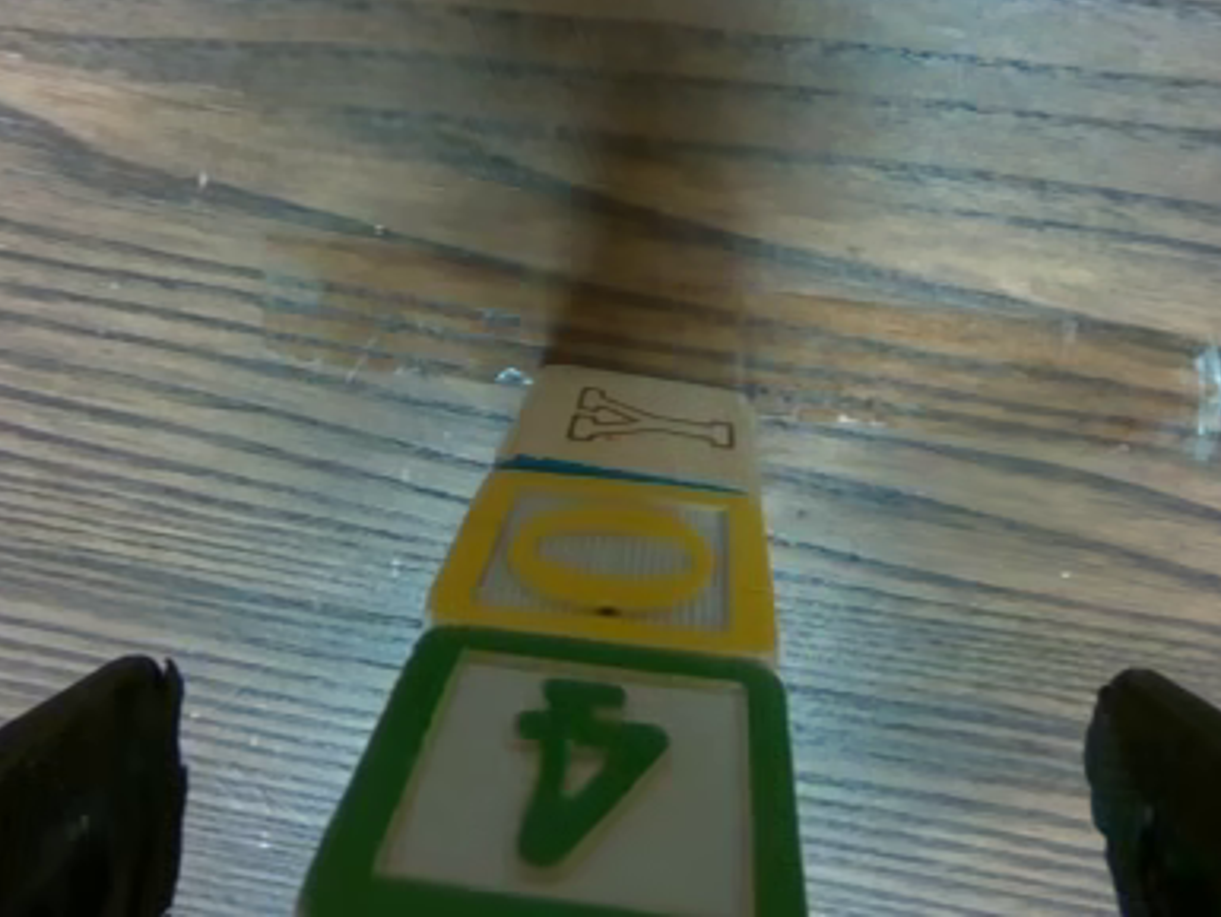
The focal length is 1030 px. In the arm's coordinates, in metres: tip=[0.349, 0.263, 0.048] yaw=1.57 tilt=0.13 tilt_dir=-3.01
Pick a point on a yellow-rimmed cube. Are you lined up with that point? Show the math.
Yellow-rimmed cube: at (626, 563)
Going straight down, the gripper lands at: (671, 475)
Gap right in the image ≈ -0.003 m
Gap up in the image ≈ 0.013 m (measured parallel to the ground, though from here the point appears below the landing spot)
Image right, in the arm's axes = (cos(yaw), sin(yaw)) = (cos(1.57), sin(1.57)) = (0.001, 1.000)
Image up, in the arm's axes = (-sin(yaw), cos(yaw)) = (-1.000, 0.001)
Move = gap right × image right + gap up × image up = -0.003 × (0.001, 1.000) + 0.013 × (-1.000, 0.001) = (-0.013, -0.003) m
New position = tip + move = (0.349, 0.263) + (-0.013, -0.003) = (0.336, 0.260) m
Distance to move = √((-0.013)² + (-0.003)²) = 0.013 m
Lined up (within 0.02 m)? 0.013 < 0.02, so yes
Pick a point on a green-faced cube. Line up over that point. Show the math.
Green-faced cube: at (569, 788)
Going straight down, the gripper lands at: (671, 475)
Gap right in the image ≈ -0.005 m
Gap up in the image ≈ 0.012 m (measured parallel to the ground, though from here the point appears below the landing spot)
Image right, in the arm's axes = (cos(yaw), sin(yaw)) = (cos(1.57), sin(1.57)) = (0.001, 1.000)
Image up, in the arm's axes = (-sin(yaw), cos(yaw)) = (-1.000, 0.001)
Move = gap right × image right + gap up × image up = -0.005 × (0.001, 1.000) + 0.012 × (-1.000, 0.001) = (-0.012, -0.005) m
New position = tip + move = (0.349, 0.263) + (-0.012, -0.005) = (0.337, 0.258) m
Distance to move = √((-0.012)² + (-0.005)²) = 0.013 m
Already lined up (within 0.02 m)? 0.013 < 0.02, so yes
